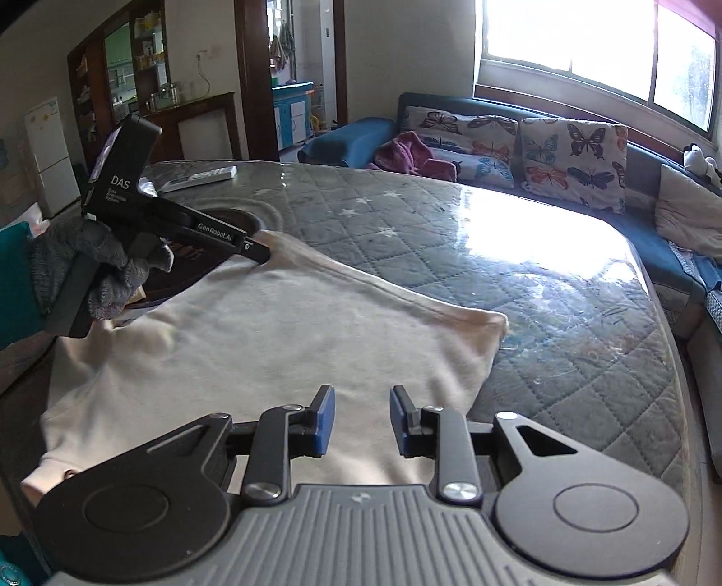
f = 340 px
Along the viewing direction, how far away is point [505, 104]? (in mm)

1490 mm

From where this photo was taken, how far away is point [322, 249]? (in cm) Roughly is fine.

37 cm

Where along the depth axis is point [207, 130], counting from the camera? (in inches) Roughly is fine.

86 in

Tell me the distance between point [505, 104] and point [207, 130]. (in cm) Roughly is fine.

217 cm

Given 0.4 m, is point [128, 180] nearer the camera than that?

Yes

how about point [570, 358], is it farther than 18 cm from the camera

Yes

